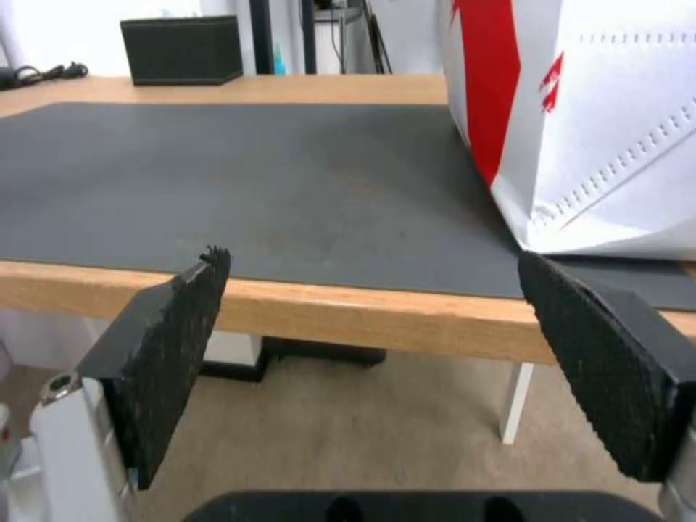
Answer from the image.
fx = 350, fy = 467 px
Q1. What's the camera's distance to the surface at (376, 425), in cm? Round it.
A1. 114

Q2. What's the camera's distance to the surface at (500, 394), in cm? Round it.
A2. 123

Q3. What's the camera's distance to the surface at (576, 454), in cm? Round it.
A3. 108

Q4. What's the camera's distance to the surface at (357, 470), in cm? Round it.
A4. 105

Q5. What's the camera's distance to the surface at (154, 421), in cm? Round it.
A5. 8

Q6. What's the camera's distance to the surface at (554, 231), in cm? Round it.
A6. 22

